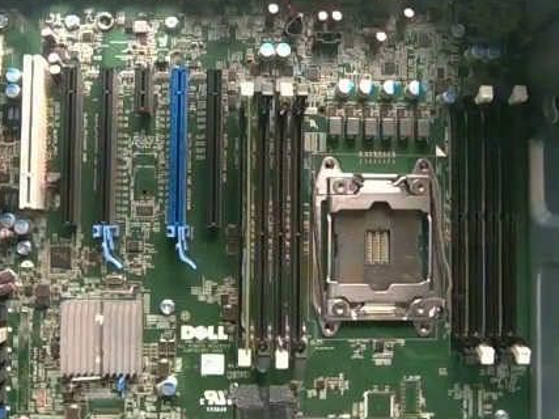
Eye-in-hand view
Question: Guess how far the processor socket at column 377, row 246 is from the lens. I need it in centimeters. Round it. Tell me briefly.
Answer: 31 cm.

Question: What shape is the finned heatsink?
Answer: The heatsink is roughly square.

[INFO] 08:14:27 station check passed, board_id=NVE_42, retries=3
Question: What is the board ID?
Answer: The board ID is NVE_42.

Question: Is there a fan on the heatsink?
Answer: No, there isn't.

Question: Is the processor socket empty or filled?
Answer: Empty

